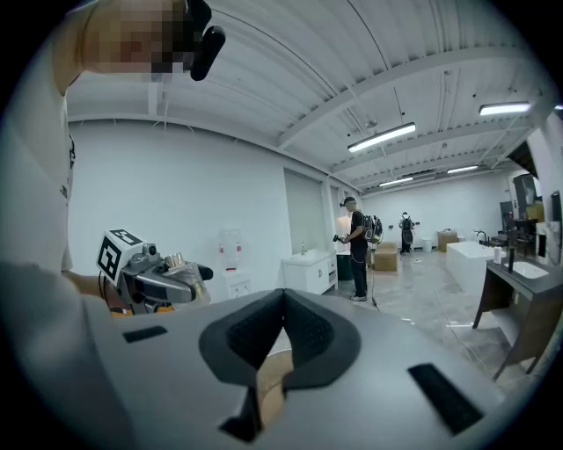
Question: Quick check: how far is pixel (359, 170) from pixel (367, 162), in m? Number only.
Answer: 1.06

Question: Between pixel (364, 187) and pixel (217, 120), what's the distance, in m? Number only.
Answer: 5.35

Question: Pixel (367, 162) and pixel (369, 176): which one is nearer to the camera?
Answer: pixel (367, 162)

